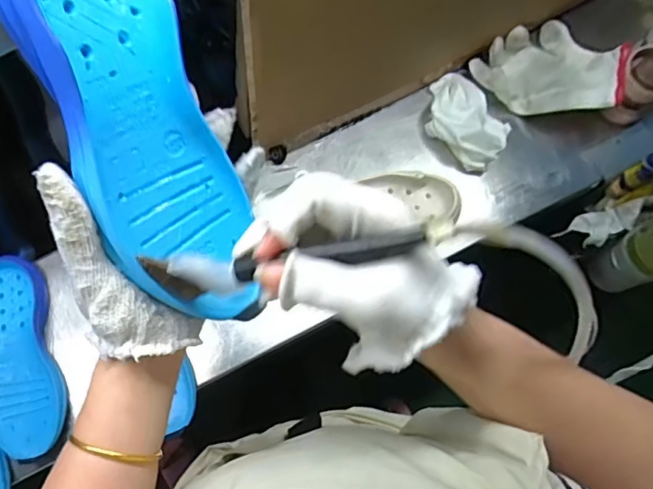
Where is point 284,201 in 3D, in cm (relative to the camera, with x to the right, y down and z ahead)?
(-2.3, -2.1, 28.8)

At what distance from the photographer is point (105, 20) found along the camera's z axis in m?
0.289

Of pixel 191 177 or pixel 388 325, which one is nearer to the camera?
pixel 388 325

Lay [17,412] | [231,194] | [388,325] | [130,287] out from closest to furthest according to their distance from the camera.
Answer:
[388,325] < [130,287] < [231,194] < [17,412]

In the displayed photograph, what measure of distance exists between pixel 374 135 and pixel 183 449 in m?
0.873

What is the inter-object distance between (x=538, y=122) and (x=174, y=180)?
60.5 cm

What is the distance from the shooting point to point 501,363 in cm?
30.6

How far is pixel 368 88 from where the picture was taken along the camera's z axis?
2.437 ft

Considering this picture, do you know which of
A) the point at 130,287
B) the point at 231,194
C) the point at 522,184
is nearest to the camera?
the point at 130,287

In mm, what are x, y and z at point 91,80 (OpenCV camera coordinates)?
(-122, -84, 283)

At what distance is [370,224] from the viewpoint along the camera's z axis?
28.8cm

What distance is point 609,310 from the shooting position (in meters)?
0.591

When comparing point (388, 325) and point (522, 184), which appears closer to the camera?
point (388, 325)

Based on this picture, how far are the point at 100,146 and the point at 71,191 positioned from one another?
0.031 meters

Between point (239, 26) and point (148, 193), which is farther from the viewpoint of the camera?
point (239, 26)

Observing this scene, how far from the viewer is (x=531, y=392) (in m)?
0.312

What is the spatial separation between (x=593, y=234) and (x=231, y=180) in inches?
25.02

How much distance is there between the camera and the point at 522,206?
2.523ft

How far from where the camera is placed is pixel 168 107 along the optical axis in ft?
1.047

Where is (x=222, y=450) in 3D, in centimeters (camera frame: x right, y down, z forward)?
(-10.0, 19.7, 50.2)

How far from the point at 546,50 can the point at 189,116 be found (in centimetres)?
65.3

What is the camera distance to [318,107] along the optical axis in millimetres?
710

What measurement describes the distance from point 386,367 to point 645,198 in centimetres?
66.8
